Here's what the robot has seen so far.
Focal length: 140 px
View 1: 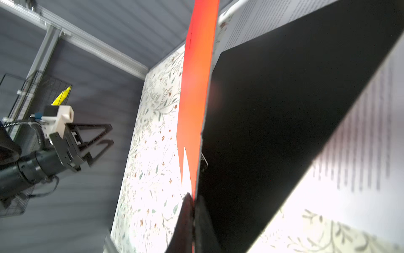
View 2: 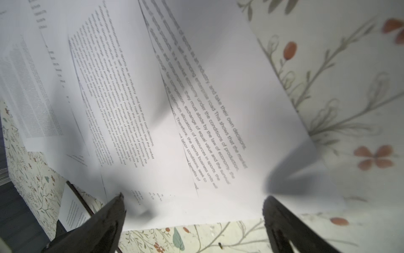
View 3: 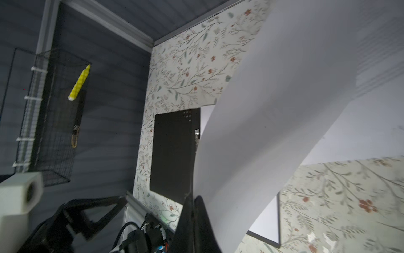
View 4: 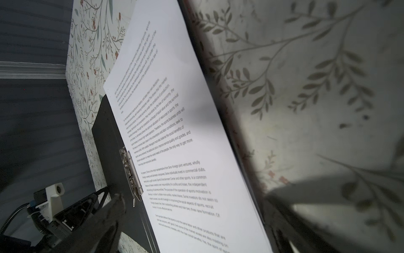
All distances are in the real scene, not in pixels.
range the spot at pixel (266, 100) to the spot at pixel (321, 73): 26 millimeters
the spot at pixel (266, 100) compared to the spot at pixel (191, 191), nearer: the spot at pixel (266, 100)
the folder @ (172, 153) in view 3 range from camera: 535 millimeters
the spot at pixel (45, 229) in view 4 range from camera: 323 millimeters
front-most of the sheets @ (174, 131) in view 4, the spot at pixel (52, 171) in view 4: the sheets @ (174, 131) in view 4
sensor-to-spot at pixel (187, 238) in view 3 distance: 61 millimeters
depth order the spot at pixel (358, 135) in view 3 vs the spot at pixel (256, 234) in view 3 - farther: the spot at pixel (256, 234) in view 3
